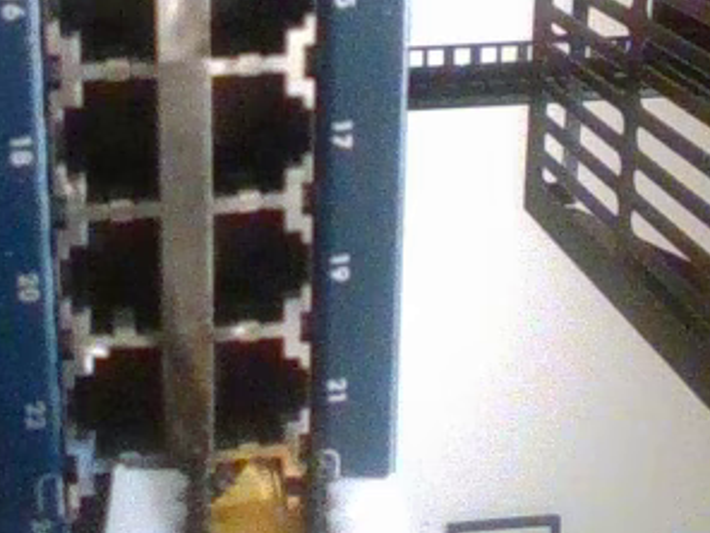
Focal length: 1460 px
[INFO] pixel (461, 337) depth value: 282.0 cm
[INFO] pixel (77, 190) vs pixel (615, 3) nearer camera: pixel (77, 190)
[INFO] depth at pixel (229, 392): 15.3 cm
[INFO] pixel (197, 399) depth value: 15.2 cm
